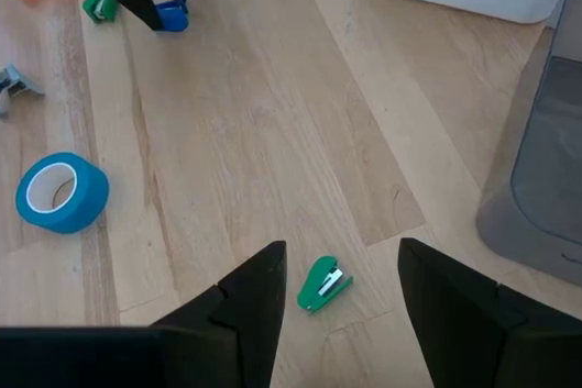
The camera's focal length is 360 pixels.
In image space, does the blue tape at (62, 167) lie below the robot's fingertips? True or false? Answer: False.
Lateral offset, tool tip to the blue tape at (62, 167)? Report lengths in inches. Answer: That's 8.3 in to the left.
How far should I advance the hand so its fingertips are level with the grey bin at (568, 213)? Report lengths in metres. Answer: 0.130 m in the pointing direction.
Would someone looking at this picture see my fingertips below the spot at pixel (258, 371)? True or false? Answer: False.
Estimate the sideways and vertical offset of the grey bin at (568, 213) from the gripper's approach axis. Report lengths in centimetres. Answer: It's 17.1 cm to the right and 4.5 cm down.
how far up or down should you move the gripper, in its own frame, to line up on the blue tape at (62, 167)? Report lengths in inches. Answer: Shift 1.1 in down.
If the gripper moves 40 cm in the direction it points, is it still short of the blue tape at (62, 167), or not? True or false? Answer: False
